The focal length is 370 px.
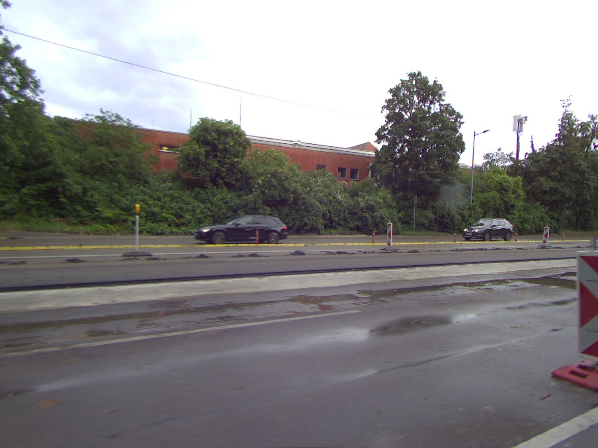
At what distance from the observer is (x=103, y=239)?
57.7 ft

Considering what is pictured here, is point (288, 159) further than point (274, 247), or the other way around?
point (288, 159)

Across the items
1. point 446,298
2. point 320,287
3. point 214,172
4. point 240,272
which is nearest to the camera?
point 446,298

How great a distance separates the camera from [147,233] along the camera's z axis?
2193 centimetres

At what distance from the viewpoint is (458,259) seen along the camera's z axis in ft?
44.1

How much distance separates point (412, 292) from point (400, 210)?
27.2m

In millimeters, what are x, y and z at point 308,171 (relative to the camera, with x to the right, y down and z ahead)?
(844, -4137, 30246)

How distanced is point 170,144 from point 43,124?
1139cm

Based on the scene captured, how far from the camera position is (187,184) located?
2956cm

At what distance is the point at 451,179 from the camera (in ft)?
105

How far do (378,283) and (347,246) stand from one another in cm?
900

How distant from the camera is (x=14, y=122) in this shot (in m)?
20.8

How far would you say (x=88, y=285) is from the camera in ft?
24.8

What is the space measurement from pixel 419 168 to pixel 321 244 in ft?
56.7

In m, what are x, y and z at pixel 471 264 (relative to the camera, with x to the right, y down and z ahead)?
(5.96, 1.36, 12.52)

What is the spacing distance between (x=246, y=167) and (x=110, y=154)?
9.24 metres

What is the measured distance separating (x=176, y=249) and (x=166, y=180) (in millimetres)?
14083

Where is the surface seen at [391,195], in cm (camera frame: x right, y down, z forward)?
(875, -260, 3438)

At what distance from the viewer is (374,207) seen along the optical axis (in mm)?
29634

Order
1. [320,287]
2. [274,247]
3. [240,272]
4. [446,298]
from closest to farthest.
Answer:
[446,298] < [320,287] < [240,272] < [274,247]

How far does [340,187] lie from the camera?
3087 centimetres

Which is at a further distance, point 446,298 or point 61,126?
point 61,126

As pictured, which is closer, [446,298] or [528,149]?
[446,298]
